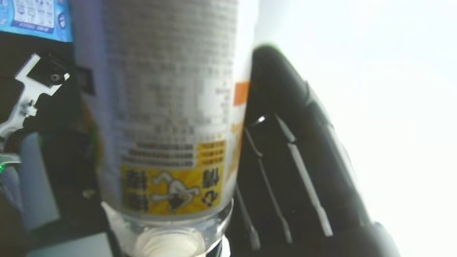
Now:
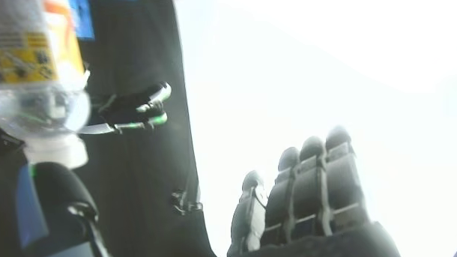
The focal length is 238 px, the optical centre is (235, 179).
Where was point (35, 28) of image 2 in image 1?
moved
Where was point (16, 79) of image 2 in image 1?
moved
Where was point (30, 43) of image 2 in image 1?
moved
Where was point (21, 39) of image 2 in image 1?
moved
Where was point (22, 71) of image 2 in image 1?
moved
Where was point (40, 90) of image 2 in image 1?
moved
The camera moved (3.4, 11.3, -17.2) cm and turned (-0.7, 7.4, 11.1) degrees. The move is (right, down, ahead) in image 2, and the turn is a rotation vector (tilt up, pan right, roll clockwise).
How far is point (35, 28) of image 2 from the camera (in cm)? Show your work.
Match in image 1: it moved, so can't triangulate
Depth by eye ≈ 12.3 cm
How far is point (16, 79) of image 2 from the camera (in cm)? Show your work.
Match in image 1: it moved, so can't triangulate
Depth by eye ≈ 12.7 cm
